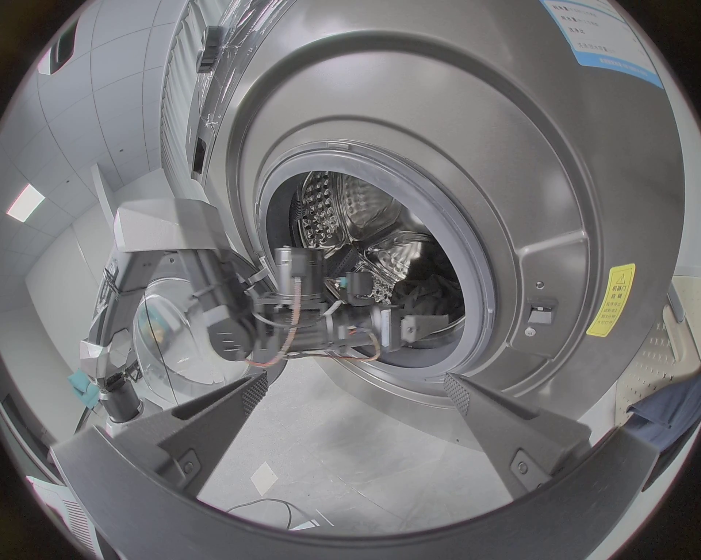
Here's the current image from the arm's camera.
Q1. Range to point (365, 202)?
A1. 48.6 cm

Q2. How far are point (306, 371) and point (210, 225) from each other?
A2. 73.7 cm

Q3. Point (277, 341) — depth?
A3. 20.1 cm

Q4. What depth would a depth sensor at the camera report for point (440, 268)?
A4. 48.3 cm

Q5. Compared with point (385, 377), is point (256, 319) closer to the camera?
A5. yes

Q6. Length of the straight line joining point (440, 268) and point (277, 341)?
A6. 44.1 cm

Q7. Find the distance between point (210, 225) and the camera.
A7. 18.7 cm

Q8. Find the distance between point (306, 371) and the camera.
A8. 76.0 cm

